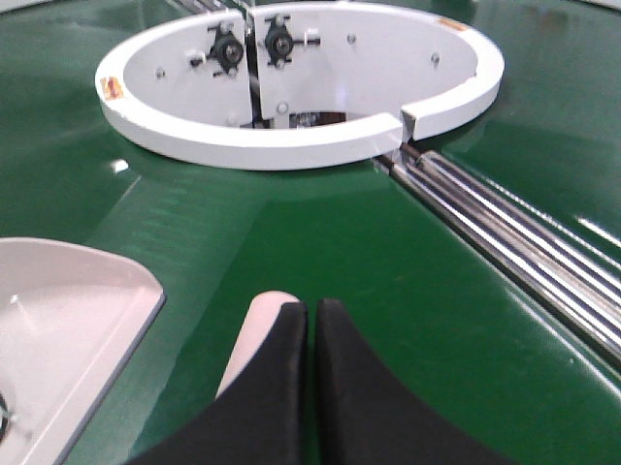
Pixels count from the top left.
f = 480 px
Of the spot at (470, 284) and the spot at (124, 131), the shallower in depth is the spot at (470, 284).
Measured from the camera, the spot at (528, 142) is 63.7cm away.
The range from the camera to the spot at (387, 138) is 58.6cm.
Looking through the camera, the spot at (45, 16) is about 110.4cm away.
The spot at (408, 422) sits 7.0cm from the camera.
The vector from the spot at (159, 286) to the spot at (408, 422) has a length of 37.7cm.
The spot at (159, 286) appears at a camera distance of 41.7cm.
